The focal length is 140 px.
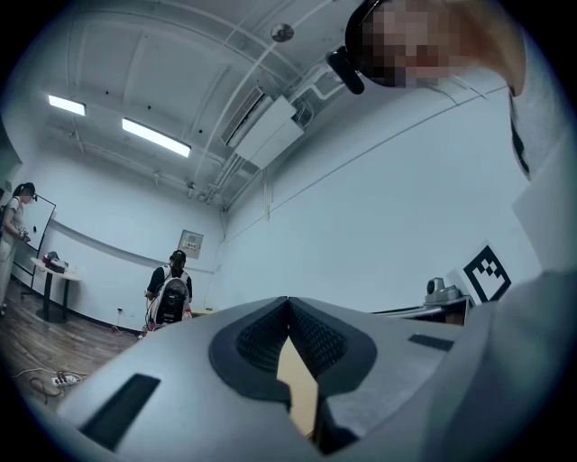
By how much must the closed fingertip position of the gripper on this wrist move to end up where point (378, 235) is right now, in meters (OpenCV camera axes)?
(0.587, -0.023, 0.698)

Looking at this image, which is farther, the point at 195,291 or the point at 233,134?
the point at 195,291

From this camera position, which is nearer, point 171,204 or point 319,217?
point 319,217

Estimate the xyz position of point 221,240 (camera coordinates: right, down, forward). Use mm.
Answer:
(-1624, 220, 3082)

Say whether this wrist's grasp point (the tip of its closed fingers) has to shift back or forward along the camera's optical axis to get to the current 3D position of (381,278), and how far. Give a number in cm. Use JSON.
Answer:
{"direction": "forward", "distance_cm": 60.4}

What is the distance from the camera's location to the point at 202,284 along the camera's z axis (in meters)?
2.50

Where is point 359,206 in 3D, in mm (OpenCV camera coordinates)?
(543, -194, 966)

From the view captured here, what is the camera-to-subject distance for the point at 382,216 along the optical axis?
2.687ft

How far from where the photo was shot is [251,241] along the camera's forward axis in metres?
2.03

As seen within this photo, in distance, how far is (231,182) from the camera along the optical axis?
278.7 centimetres

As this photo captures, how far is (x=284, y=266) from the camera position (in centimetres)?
135.1

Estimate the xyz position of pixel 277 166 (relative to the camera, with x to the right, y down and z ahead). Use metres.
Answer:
(-0.201, -1.155, 2.273)

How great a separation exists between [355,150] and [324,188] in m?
0.50

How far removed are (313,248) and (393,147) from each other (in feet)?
3.65

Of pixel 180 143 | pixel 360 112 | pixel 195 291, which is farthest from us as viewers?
pixel 195 291

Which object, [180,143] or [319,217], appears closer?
[319,217]

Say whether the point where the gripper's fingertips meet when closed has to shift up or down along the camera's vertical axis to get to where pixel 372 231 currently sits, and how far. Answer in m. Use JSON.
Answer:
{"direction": "up", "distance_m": 0.053}

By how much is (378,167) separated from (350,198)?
1.141 feet

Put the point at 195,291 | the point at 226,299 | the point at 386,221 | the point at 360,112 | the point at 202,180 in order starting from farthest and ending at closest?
the point at 202,180 > the point at 195,291 > the point at 226,299 > the point at 360,112 > the point at 386,221

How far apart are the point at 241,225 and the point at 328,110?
7.891ft

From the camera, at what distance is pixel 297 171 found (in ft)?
5.71

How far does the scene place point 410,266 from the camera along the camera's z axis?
61.4 cm

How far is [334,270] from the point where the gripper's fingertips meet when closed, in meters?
0.95

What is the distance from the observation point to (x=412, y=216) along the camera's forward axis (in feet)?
2.21

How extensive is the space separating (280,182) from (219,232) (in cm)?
206.7

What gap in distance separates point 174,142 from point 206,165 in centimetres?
101.1

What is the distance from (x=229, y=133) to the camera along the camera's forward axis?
152.0 cm
